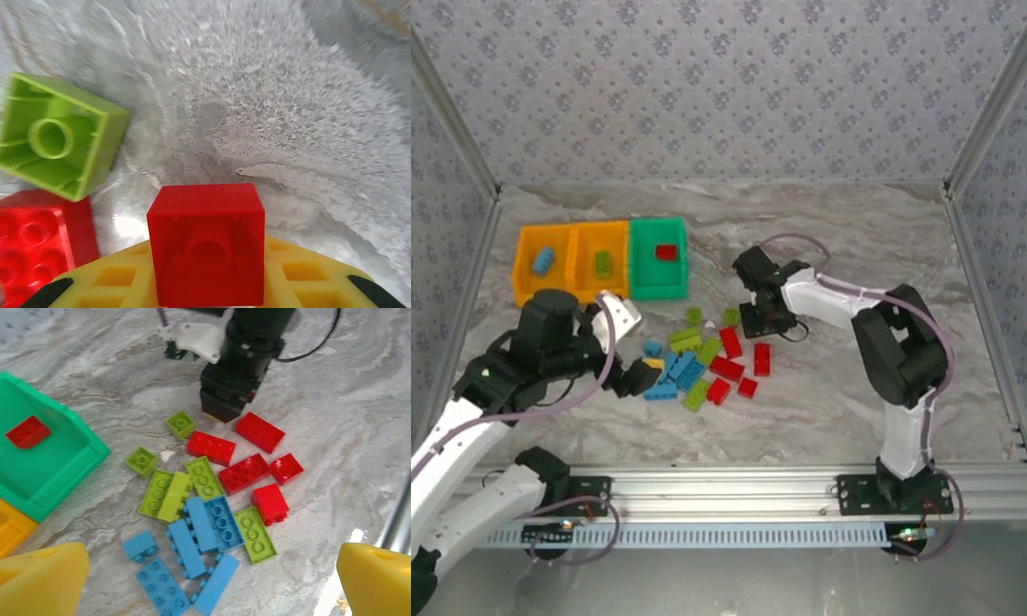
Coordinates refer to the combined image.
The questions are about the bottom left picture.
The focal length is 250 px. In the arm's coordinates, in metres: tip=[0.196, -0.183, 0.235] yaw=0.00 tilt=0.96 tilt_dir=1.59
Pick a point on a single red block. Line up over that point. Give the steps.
Single red block: pixel (27, 431)
Spot straight below the gripper: (216, 587)
Offset right in the image: about -0.272 m
Offset up in the image: about 0.200 m
Image right, in the arm's axes = (cos(yaw), sin(yaw)) = (cos(0.00), sin(0.00)) = (1.000, 0.000)
Image up, in the arm's axes = (-sin(yaw), cos(yaw)) = (0.000, 1.000)
Move = offset right * image right + offset up * image up = -0.272 * (1.000, 0.000) + 0.200 * (0.000, 1.000) = (-0.272, 0.200) m
Goal = tip + move = (0.196, -0.183) + (-0.272, 0.200) = (-0.076, 0.017) m
Distance to move = sqrt((-0.272)^2 + 0.200^2) = 0.338 m
Lined up to begin with (within 0.02 m)? 0.338 >= 0.02, so no
